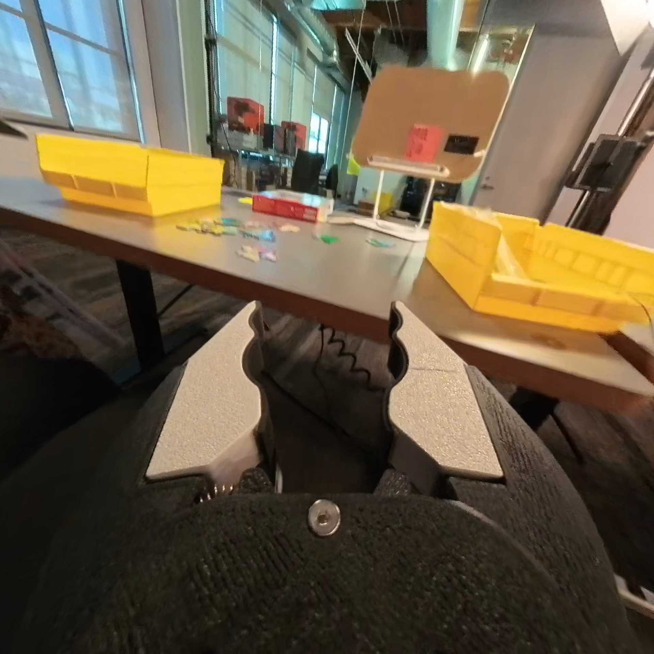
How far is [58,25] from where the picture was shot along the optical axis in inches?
89.48

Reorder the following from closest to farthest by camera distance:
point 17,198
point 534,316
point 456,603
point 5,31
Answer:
point 456,603 < point 534,316 < point 17,198 < point 5,31

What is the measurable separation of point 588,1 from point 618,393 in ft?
15.02

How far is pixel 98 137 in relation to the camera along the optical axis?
2707 mm

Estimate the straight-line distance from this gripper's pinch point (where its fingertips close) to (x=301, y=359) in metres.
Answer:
1.24

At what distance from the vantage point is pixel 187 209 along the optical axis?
0.62 meters

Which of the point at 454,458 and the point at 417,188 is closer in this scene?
the point at 454,458

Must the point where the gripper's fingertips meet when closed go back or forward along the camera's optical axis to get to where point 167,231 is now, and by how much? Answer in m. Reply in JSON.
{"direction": "forward", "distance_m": 0.298}

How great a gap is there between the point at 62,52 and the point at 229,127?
5.367 feet

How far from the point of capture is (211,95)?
1.09 metres

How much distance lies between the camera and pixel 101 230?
0.41 m

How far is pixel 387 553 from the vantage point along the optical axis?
0.149 ft

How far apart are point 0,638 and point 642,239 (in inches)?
183.52

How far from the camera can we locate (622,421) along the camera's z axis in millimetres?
1277

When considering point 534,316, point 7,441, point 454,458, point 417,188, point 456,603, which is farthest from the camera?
point 417,188

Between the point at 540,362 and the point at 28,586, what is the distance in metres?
0.42

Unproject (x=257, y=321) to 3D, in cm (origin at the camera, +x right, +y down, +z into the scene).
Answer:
(-3.1, -0.3, 12.1)

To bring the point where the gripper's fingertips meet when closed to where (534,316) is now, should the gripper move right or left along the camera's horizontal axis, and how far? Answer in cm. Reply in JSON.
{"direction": "right", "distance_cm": 26.1}

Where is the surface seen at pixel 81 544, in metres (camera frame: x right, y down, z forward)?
(-0.045, 0.040, 0.050)

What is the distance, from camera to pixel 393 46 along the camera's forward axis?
479.5 centimetres

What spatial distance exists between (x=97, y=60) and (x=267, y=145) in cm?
209.9

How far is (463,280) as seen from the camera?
384mm

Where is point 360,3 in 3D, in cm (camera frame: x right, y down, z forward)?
(43.0, -418.9, 355.0)

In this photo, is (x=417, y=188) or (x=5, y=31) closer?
(x=5, y=31)

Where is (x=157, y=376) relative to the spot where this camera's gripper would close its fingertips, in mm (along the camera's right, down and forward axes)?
(-666, 207, 926)

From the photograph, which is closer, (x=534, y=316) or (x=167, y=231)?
(x=534, y=316)

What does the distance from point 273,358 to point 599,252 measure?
1.19 meters
